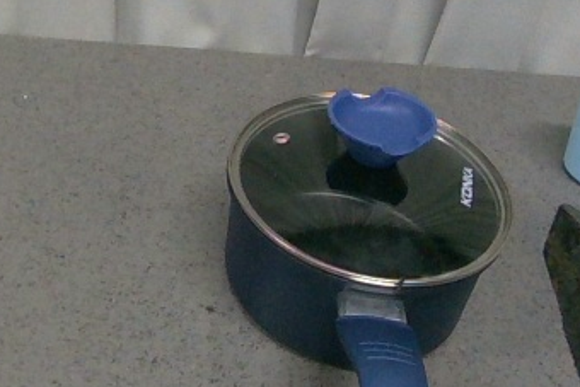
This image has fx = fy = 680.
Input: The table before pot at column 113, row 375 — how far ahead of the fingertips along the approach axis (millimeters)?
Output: 174
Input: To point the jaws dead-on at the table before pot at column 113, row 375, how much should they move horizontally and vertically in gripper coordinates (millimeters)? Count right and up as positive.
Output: [-55, -258]
